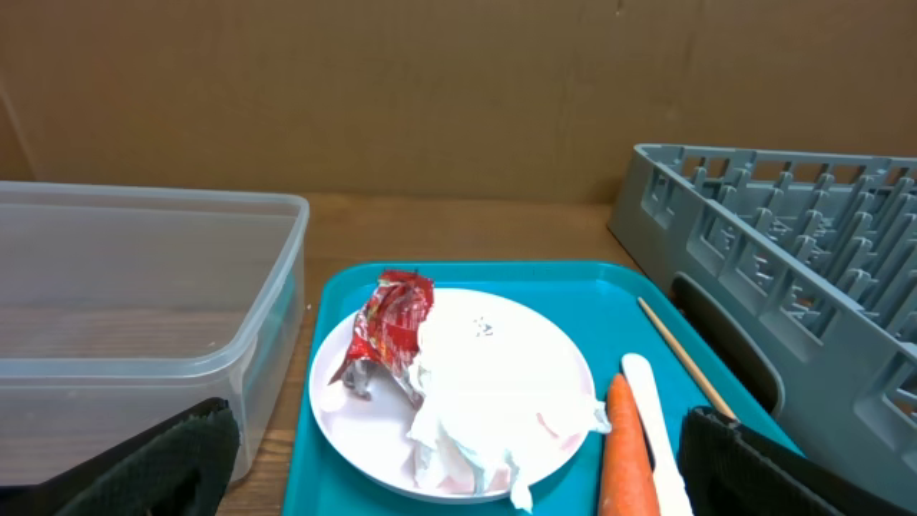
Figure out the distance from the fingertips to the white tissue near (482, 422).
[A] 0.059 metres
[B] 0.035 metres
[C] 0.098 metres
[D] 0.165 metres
D
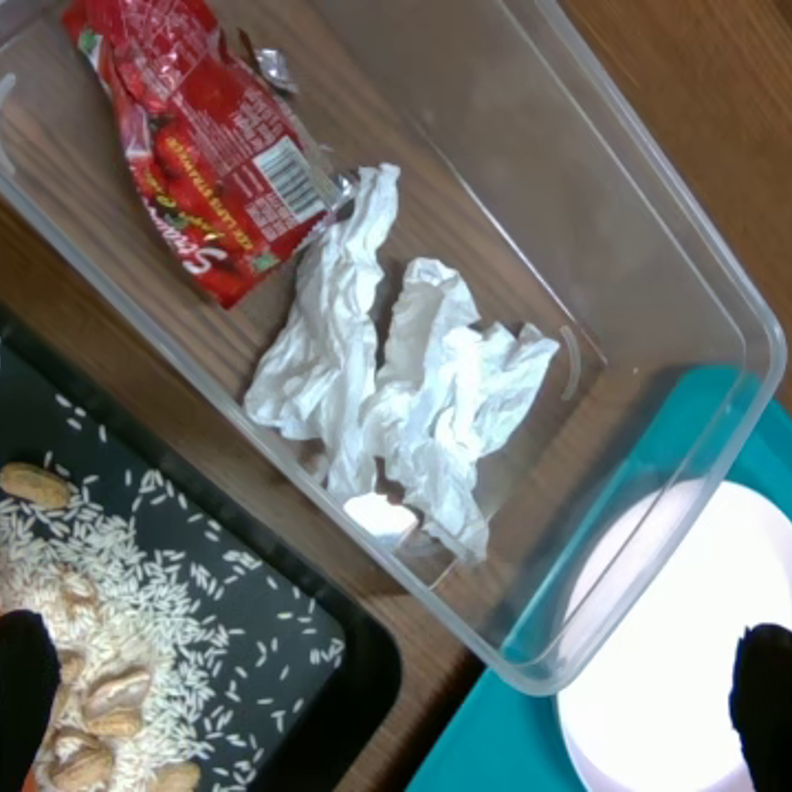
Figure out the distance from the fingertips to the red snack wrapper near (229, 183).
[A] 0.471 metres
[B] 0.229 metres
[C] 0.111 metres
B
